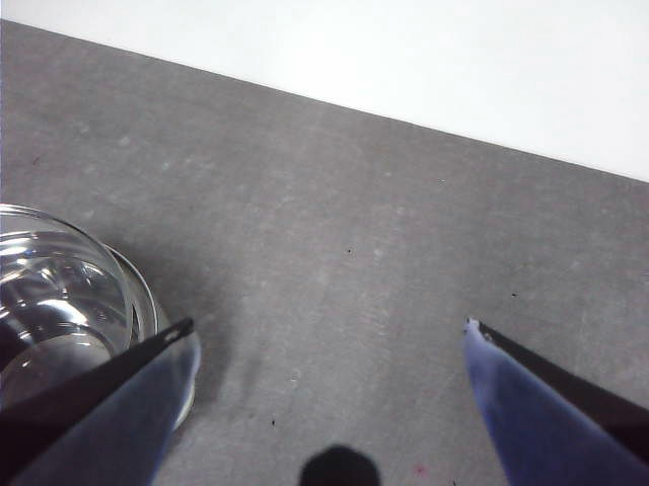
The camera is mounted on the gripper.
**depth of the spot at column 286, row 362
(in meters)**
0.515 meters

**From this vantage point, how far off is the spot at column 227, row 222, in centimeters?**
61.4 centimeters

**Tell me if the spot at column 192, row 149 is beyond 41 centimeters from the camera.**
yes

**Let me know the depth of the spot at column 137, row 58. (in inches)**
30.9 inches

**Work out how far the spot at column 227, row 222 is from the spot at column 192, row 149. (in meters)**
0.146 meters

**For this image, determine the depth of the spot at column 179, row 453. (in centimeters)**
45.2 centimeters

